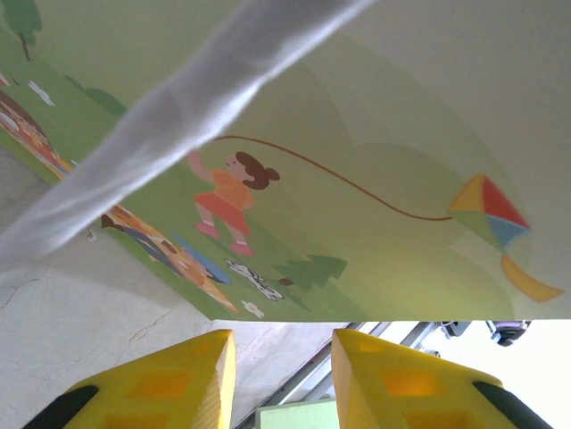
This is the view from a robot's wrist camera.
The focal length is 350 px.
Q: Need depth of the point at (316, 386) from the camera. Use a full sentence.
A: The point at (316, 386) sits 11.0 inches from the camera.
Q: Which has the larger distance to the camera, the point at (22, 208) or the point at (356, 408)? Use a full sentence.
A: Of the point at (22, 208) and the point at (356, 408), the more distant from the viewpoint is the point at (22, 208).
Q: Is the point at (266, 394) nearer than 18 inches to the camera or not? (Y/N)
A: Y.
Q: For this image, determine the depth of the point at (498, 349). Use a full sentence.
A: The point at (498, 349) is at a depth of 15.7 inches.
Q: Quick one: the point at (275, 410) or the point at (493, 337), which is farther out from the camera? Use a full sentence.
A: Of the point at (493, 337) and the point at (275, 410), the camera is farther from the point at (493, 337).
